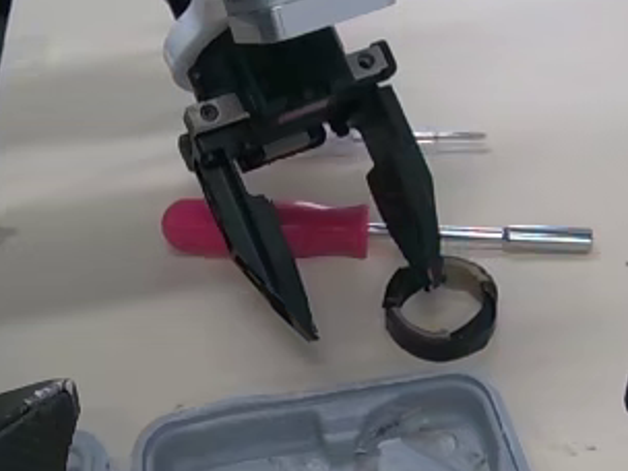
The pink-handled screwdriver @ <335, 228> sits 325 millimeters from the camera.
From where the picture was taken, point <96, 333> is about 319 millimeters away.
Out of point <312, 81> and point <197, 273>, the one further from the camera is point <197, 273>.
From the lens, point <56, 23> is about 510 millimeters away.
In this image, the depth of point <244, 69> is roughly 272 millimeters.
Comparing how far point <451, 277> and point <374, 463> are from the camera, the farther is point <451, 277>.
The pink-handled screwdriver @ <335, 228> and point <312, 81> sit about 68 millimeters from each other.
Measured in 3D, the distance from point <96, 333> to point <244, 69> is 122 millimeters.
